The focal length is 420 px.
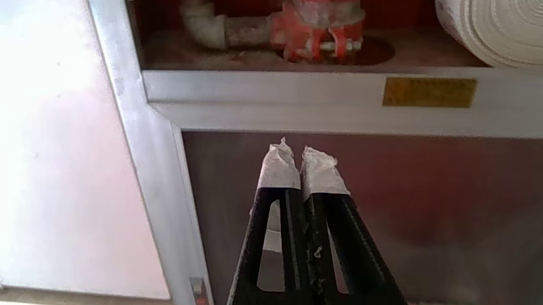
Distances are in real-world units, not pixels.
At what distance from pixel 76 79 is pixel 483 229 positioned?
685 mm

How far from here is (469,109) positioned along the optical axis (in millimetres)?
459

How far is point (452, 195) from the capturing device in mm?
532

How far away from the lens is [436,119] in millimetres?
471

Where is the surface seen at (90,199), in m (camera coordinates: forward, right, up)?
(0.912, -0.391, -0.102)

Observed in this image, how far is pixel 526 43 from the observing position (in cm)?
44.1

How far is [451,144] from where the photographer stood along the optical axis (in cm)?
48.8

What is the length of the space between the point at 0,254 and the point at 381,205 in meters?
1.009

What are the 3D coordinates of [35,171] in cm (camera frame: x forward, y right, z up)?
(88.2, -49.4, -4.0)

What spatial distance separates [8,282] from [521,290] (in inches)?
48.17

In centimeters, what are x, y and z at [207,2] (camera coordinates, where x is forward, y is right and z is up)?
(50.4, -7.4, 17.4)

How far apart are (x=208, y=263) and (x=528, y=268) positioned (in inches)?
18.33

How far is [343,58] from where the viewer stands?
1.566 ft

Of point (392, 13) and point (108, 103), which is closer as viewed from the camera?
point (392, 13)

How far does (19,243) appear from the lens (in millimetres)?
1031

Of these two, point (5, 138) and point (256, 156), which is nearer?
point (256, 156)

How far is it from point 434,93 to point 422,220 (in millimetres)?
186

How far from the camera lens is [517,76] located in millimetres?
435

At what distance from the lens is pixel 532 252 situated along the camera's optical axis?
0.572 meters

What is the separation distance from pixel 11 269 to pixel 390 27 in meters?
1.109
